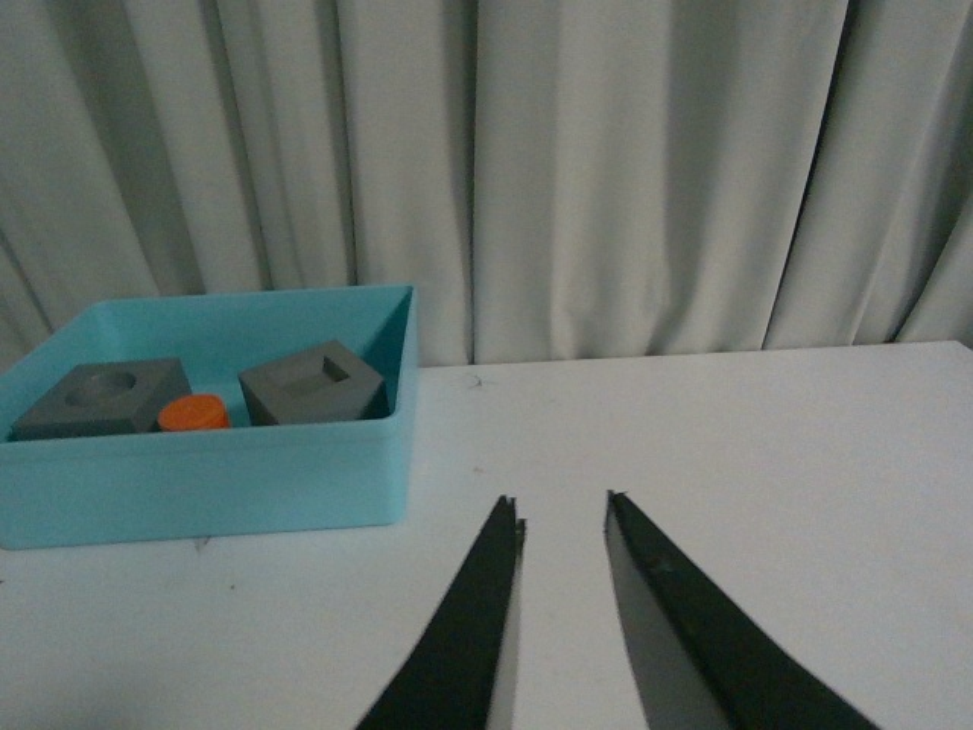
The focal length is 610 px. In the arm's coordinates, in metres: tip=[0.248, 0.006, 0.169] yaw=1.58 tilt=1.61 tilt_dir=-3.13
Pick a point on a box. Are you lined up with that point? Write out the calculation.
Box: pixel (215, 473)
Going straight down, the gripper lands: below the picture
Offset right in the picture ~ -0.205 m
Offset up in the picture ~ 0.259 m
Picture right, in the arm's axes = (cos(yaw), sin(yaw)) = (cos(1.58), sin(1.58)) = (-0.009, 1.000)
Picture up, in the arm's axes = (-sin(yaw), cos(yaw)) = (-1.000, -0.009)
Move = offset right * picture right + offset up * picture up = -0.205 * (-0.009, 1.000) + 0.259 * (-1.000, -0.009) = (-0.257, -0.207) m
Target = tip + move = (0.248, 0.006) + (-0.257, -0.207) = (-0.009, -0.201) m
Distance to move = sqrt((-0.257)**2 + (-0.207)**2) = 0.330 m
Lined up (within 0.02 m)? 0.330 >= 0.02, so no
